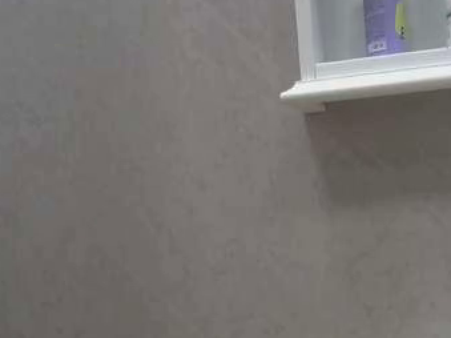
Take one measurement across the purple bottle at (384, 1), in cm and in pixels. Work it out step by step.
True span ≈ 4.1 cm
Edge pixels: (363, 3), (400, 0)
Apparent span = √((400 − 363)² + (3 − 0)²) = 37 px
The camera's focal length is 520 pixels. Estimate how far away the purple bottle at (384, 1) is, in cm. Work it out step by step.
Depth = focal length × true span / apparent span = 520 × 4.1 / 37 = 57.6 cm
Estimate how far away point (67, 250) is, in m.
0.794
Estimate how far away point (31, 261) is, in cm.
80.9
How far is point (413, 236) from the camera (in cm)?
68.1
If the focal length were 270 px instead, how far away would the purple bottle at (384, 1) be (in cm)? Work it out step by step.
Depth = focal length × true span / apparent span = 270 × 4.1 / 37 = 29.9 cm
